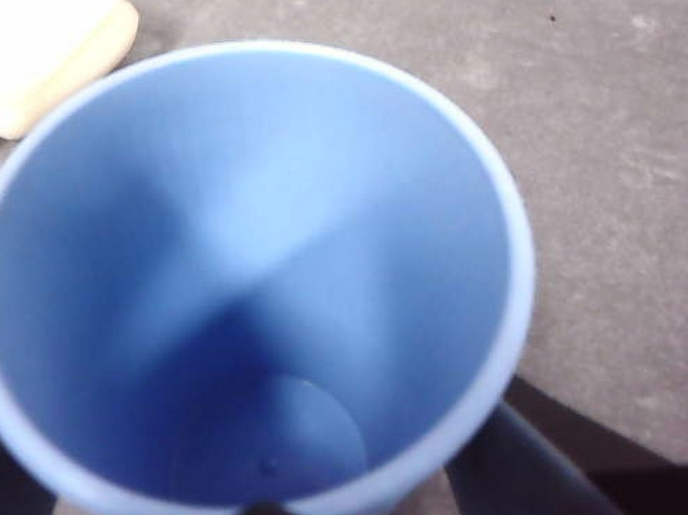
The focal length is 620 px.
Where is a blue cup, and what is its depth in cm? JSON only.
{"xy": [247, 275], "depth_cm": 14.4}
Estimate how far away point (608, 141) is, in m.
0.231
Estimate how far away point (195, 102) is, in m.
0.111
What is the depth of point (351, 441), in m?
0.161
